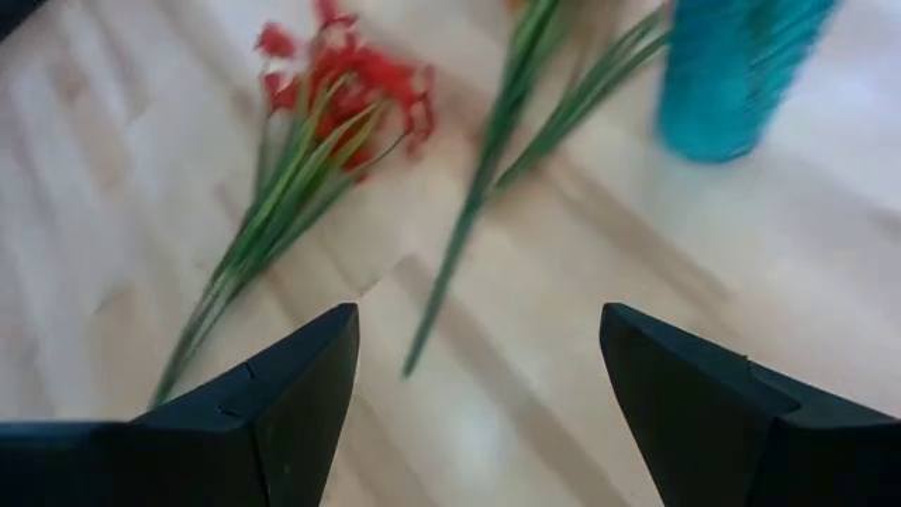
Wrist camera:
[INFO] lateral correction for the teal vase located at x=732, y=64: right
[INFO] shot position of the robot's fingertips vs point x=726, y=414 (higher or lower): higher
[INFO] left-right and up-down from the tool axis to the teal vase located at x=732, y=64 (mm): 100 to the right and 61 up
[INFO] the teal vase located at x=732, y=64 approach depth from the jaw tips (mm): 95
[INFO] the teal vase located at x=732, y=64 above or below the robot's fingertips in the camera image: above
